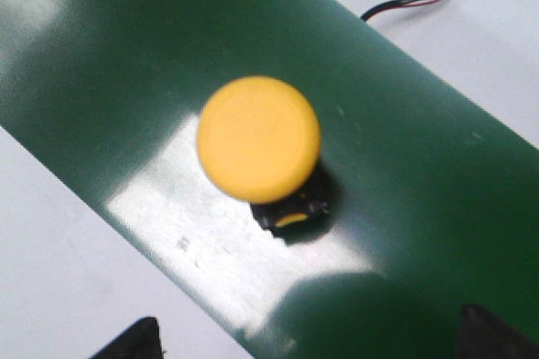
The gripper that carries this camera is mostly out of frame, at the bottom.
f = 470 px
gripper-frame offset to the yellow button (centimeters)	left 1.7; up 4.4; forward 4.8
